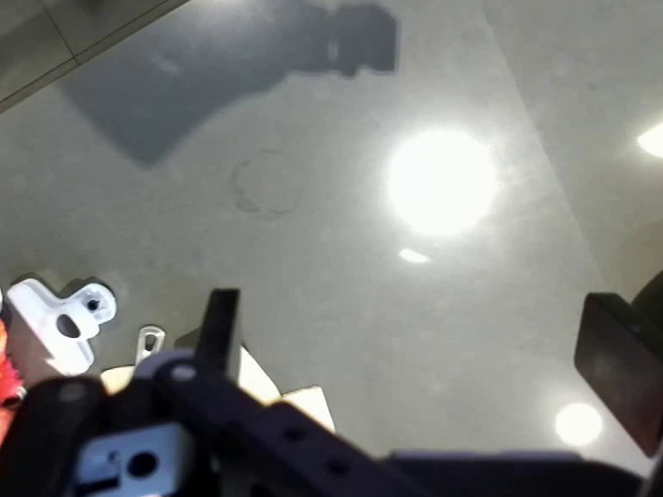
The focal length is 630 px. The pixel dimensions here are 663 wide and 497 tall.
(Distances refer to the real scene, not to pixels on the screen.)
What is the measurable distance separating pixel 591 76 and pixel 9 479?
0.453 m

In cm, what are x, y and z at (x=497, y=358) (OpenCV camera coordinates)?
(13.1, 8.7, 50.7)

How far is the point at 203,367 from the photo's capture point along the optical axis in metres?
0.115

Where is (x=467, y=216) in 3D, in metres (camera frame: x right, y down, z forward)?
(0.101, -0.024, 0.477)

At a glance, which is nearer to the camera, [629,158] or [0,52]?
[629,158]

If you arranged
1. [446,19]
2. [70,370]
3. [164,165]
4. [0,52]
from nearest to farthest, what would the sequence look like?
[446,19], [164,165], [70,370], [0,52]

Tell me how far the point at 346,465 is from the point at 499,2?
0.418 metres

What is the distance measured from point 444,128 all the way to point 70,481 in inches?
16.15

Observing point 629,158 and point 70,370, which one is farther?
point 70,370

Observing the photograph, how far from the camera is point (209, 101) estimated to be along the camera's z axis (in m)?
0.459

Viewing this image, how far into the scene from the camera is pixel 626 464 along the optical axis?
0.527 meters

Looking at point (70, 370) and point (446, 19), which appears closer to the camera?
point (446, 19)

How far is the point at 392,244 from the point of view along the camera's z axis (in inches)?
19.06

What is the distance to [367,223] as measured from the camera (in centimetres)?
48.1

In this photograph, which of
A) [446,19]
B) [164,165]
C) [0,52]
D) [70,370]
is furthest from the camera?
[0,52]

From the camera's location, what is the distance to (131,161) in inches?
18.59

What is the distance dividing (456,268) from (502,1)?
192 millimetres

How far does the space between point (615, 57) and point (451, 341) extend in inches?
9.28

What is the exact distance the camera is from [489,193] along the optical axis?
47.2cm

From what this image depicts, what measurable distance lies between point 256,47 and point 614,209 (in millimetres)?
285

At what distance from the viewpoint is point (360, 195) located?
47.5 cm

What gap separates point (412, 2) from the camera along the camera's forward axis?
43.8cm

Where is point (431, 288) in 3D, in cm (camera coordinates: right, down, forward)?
(7.7, 3.1, 49.2)
